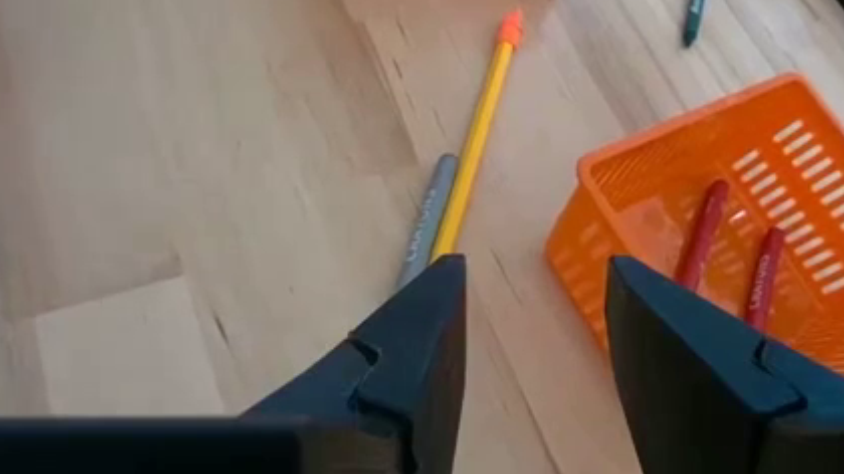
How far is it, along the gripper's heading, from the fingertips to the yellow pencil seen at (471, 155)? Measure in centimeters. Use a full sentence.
The approach-axis offset between the TCP and the yellow pencil seen at (471, 155) is 15.4 cm.
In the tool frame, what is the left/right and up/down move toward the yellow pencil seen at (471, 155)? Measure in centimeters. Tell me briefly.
Shift 1.6 cm left and 3.2 cm down.
